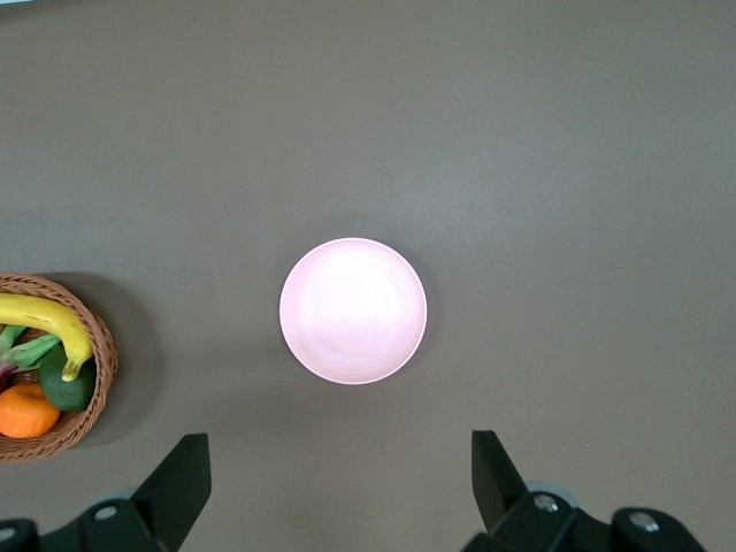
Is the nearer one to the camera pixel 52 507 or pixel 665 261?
pixel 665 261

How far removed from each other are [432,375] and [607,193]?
34.4 cm

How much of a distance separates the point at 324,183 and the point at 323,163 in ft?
0.087

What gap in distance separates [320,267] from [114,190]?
0.310 metres

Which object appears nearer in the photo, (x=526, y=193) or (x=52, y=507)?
(x=526, y=193)

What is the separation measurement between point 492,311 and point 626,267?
19.2 cm

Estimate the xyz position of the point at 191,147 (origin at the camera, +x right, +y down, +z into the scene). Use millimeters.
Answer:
(-248, -180, 613)

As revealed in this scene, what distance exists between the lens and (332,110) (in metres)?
0.605

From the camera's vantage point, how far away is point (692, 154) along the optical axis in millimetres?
595

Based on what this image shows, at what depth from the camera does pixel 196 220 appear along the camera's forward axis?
618 mm

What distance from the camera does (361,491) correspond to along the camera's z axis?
631 mm

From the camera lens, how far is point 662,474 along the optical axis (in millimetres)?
618

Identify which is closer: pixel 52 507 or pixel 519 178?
pixel 519 178

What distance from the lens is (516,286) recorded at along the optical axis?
611mm

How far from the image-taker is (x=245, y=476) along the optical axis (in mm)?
634

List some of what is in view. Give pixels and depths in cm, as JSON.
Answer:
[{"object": "pink plate", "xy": [353, 312], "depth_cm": 61.3}]

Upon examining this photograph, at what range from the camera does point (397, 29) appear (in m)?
0.597

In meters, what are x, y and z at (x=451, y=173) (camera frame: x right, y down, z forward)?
(0.109, -0.143, 0.605)
